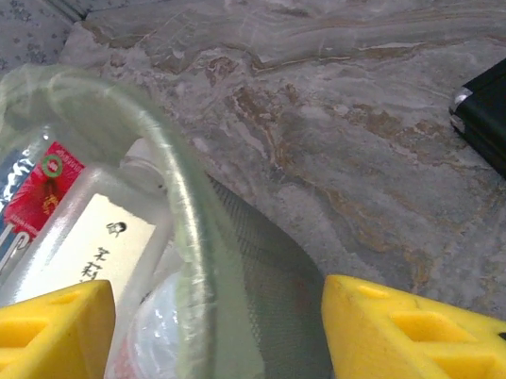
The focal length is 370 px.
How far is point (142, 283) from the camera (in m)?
0.168
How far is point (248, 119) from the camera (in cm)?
48.1
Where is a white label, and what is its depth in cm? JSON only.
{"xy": [103, 247], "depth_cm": 16.4}
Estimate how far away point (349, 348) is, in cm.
7.7
